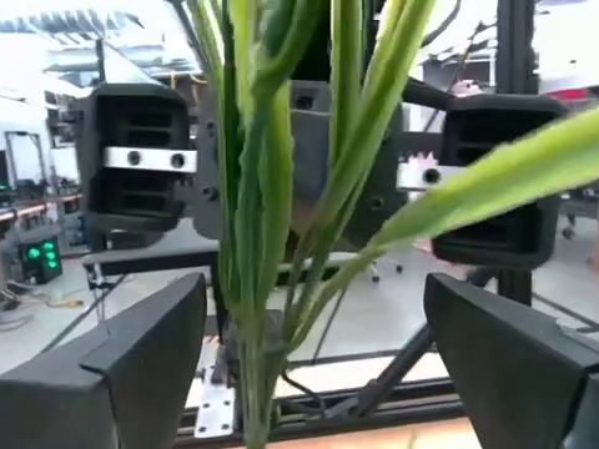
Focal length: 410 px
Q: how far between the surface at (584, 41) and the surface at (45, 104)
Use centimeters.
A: ~648.9 cm
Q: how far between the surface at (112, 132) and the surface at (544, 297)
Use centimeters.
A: ~368.7 cm
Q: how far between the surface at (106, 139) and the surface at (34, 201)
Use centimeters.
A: ~543.3 cm
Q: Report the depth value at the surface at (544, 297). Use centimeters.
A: ~321.7 cm
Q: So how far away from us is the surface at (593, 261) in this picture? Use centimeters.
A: ~366.4 cm
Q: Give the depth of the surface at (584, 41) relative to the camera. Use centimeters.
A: ~491.0 cm
